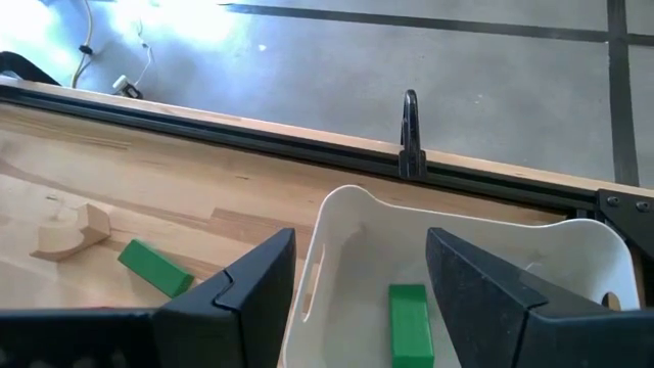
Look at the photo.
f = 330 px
Forward distance along the gripper's axis, fingertips to the white plastic bin near (337, 221)?
A: 222 mm
B: 151 mm
Answer:
B
Need depth of the green bar near (410, 322) from the camera.
A: 461 mm
B: 258 mm
Answer:
B
up or down in the picture so the gripper points at the green bar near (410, 322)
A: up
B: down
Answer:
B
Tell me which way, left or right, the TCP should go for the green bar near (410, 322).
A: right
B: left
Answer:
A
State the lateral offset of the white plastic bin near (337, 221) with respect to the gripper tips.
Answer:
Left by 7 mm
